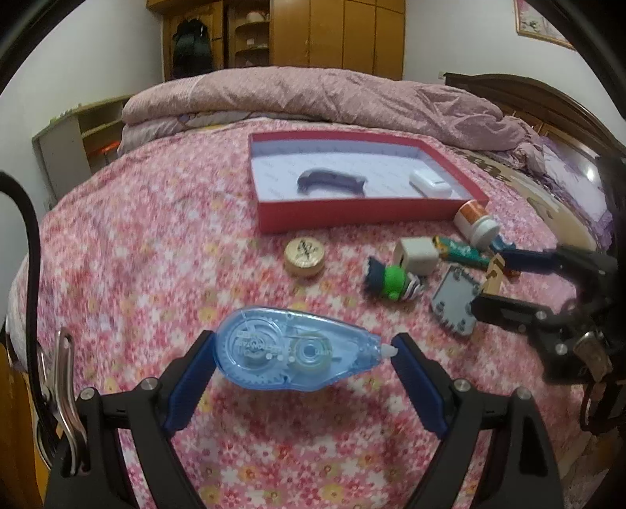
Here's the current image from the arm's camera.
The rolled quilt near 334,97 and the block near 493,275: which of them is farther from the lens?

rolled quilt

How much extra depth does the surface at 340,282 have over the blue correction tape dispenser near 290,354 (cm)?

8.1

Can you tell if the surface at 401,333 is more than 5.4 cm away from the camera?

Yes.

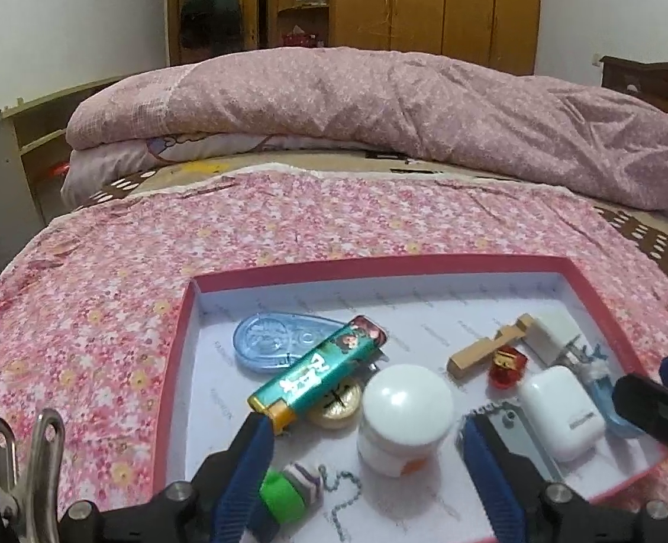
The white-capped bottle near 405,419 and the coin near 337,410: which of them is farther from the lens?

coin

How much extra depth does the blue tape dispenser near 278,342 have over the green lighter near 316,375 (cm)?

3.6

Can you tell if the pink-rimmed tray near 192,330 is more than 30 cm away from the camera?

No.

